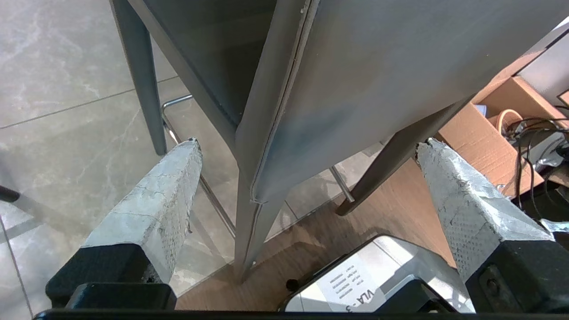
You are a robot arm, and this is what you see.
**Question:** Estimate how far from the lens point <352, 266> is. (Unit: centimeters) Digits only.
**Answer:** 54.1

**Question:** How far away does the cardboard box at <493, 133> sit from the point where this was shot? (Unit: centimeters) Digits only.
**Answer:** 84.0

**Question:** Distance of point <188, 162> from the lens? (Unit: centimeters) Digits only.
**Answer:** 10.5

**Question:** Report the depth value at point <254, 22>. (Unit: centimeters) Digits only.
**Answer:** 30.1

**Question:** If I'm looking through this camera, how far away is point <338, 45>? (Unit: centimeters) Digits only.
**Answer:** 12.0

